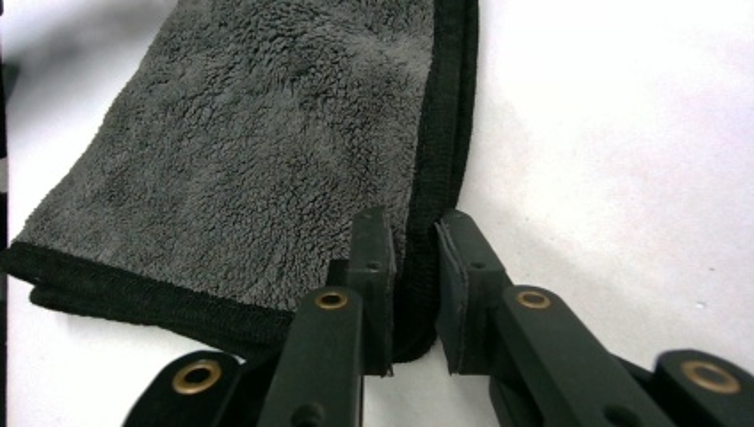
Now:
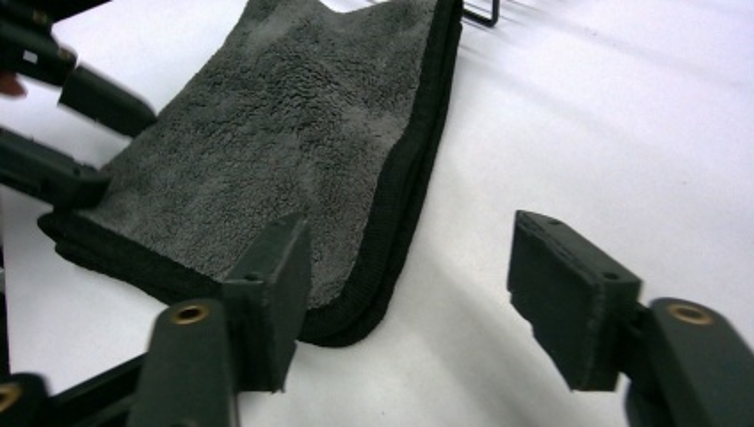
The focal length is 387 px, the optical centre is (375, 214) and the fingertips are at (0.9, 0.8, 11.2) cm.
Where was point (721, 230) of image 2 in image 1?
out of view
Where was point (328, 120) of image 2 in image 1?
[330, 60]
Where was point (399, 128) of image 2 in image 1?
[424, 51]
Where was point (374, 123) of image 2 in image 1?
[391, 50]
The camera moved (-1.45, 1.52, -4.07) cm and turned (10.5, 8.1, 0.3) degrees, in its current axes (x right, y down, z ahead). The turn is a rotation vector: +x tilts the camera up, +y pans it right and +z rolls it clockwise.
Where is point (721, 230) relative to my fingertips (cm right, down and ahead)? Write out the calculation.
Same point in image 1: out of view, so can't triangulate
Depth by eye ≈ 14.0 cm
Right of the camera = (x - centre x) × depth / focal length = (721 - 375) × 14.0 / 387 = 12.5 cm
Down from the camera = (y - centre y) × depth / focal length = (230 - 214) × 14.0 / 387 = 0.6 cm
From the fingertips = (right, down, depth) - fingertips = (12.5, 0.6, 14.0) - (0.9, 0.8, 11.2) = (11.6, -0.2, 2.8) cm
Would the fingertips close on that exact spot? no
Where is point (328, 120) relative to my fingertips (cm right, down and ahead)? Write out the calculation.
Same point in image 1: (330, 60)
Lens distortion: small
Without the rotation = (330, 60) rotated by (-10.5, -8.1, -0.3) degrees = (276, 135)
Shift in x = 276 - 328 = -52 px
Pixels from centre = 276 - 375 = -99 px
Depth = (focal length × move right - pixels from centre × move ahead) / shift = (387 × (-1.45) - (-99) × (-4.07)) / (-52) = (-561.15 - 402.93) / (-52) = -964.08 / (-52) = 18.5 cm
Right of the camera = (x - centre x) × depth / focal length = (328 - 375) × 18.5 / 387 = -2.2 cm
Down from the camera = (y - centre y) × depth / focal length = (120 - 214) × 18.5 / 387 = -4.5 cm
From the fingertips = (right, down, depth) - fingertips = (-2.2, -4.5, 18.5) - (0.9, 0.8, 11.2) = (-3.1, -5.3, 7.3) cm
Would the fingertips close on that exact spot? no
